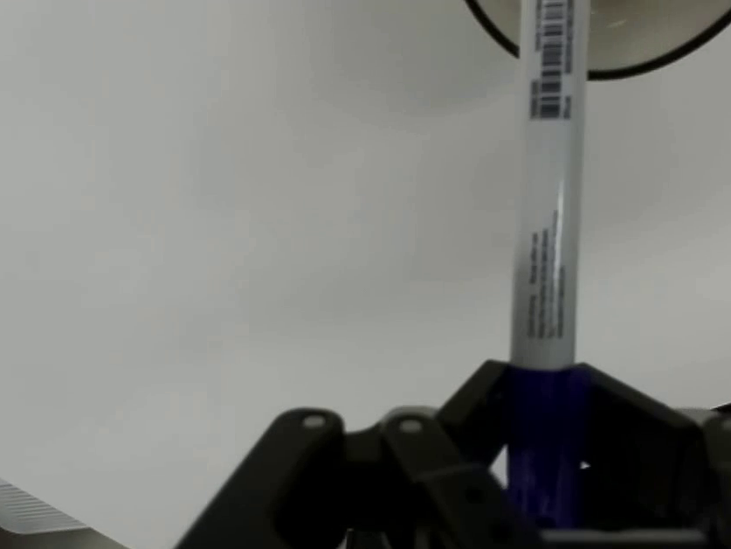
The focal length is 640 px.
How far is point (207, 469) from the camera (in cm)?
53.0
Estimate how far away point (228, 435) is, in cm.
49.7
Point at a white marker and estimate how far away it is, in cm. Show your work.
Position in the image: (546, 151)
Edge pixels: (524, 183), (580, 185)
Apparent span = sqrt((580 - 524)^2 + (185 - 183)^2) = 56 px
True span ≈ 1.3 cm
Depth = focal length * true span / apparent span = 640 * 1.3 / 56 = 14.9 cm
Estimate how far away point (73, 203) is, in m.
0.350
